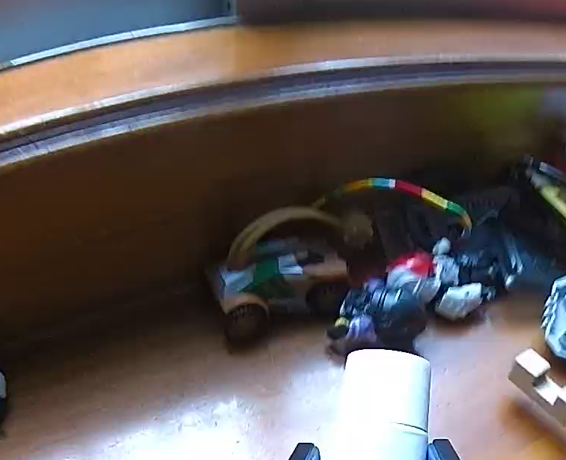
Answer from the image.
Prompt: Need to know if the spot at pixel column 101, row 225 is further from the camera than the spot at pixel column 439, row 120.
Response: nope

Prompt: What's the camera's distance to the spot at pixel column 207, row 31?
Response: 29.3 cm

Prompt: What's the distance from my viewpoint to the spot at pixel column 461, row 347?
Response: 23.3 cm

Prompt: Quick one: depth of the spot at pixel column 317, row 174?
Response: 25.7 cm

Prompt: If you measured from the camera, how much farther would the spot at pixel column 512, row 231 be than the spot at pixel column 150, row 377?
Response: 5.5 cm

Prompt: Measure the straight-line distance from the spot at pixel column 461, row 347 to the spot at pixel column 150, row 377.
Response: 13.4 cm

